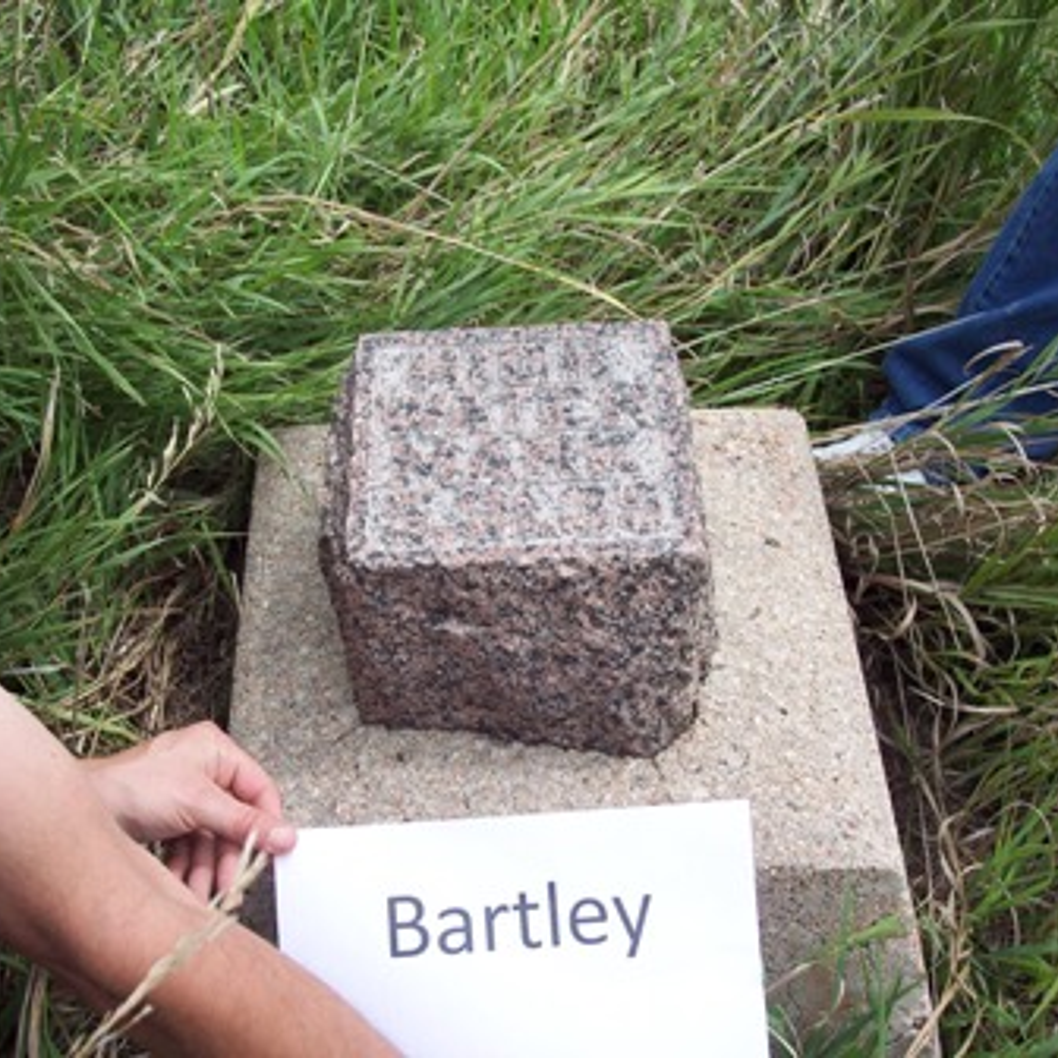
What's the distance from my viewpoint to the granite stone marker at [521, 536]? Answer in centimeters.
180.3 cm.
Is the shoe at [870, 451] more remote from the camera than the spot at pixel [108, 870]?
Yes.
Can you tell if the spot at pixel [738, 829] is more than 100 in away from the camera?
No.
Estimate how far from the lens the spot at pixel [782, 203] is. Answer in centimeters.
240.6 cm.
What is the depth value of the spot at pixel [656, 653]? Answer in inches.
71.9 in.
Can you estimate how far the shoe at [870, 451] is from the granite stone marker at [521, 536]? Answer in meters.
0.495 m.
